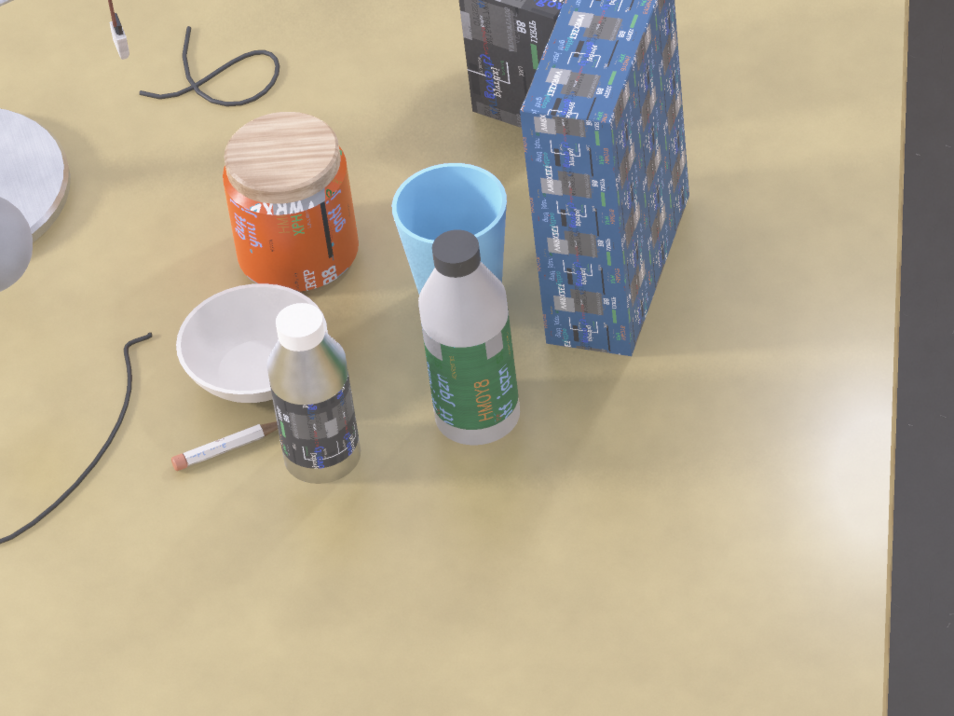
From the camera, how far is the jar seen at [290, 201]? [centimeters] 287 cm.
From the camera, how far is point [320, 362]? [centimeters] 275 cm.
From the camera, how far is the box seen at [605, 168]? [centimeters] 274 cm.
From the camera, how far is the pencil seen at [223, 446]? [centimeters] 283 cm.
From the camera, how far is point [515, 704]? [centimeters] 267 cm.
From the camera, how far is the bottle seen at [468, 344]? [centimeters] 276 cm.
